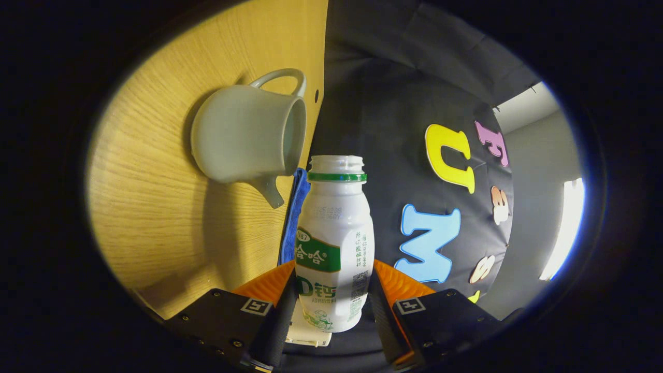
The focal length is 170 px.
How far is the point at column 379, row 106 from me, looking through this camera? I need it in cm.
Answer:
60.6 cm
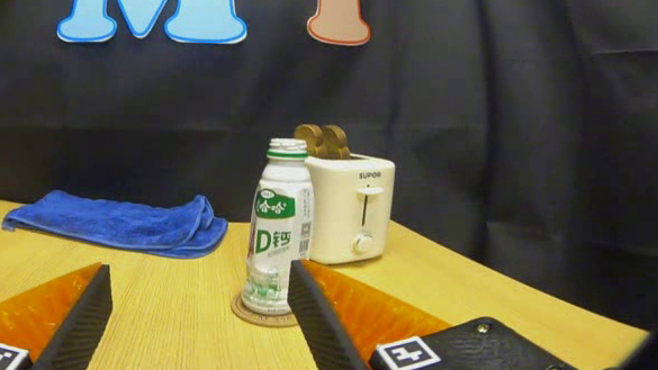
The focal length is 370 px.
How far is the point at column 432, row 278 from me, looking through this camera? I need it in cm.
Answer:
47.5 cm
